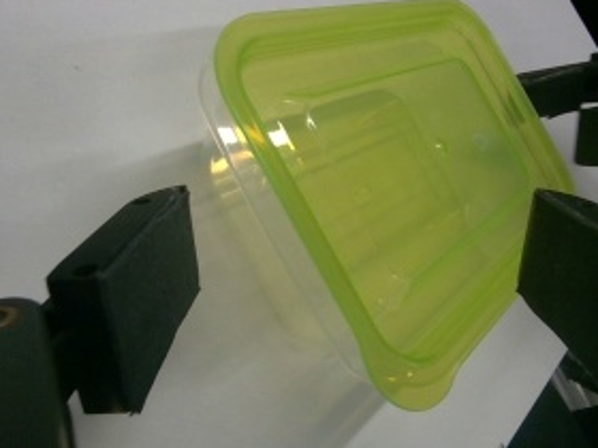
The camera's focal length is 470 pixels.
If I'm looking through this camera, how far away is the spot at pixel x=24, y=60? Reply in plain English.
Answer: The spot at pixel x=24, y=60 lies at roughly 14.2 cm from the camera.
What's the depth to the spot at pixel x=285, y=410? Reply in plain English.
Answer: The spot at pixel x=285, y=410 appears at a camera distance of 14.8 cm.
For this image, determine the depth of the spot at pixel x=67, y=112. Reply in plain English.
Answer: Looking through the camera, the spot at pixel x=67, y=112 is about 14.3 cm away.
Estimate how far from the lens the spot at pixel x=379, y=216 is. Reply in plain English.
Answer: The depth at the spot at pixel x=379, y=216 is 19.3 cm.
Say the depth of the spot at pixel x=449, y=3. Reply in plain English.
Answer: The spot at pixel x=449, y=3 appears at a camera distance of 18.9 cm.
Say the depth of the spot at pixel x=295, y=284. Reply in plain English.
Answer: The spot at pixel x=295, y=284 sits 16.5 cm from the camera.
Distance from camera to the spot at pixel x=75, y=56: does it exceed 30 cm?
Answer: No.
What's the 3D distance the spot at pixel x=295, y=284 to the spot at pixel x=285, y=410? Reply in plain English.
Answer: A straight line from the spot at pixel x=295, y=284 to the spot at pixel x=285, y=410 would be 4.2 cm long.
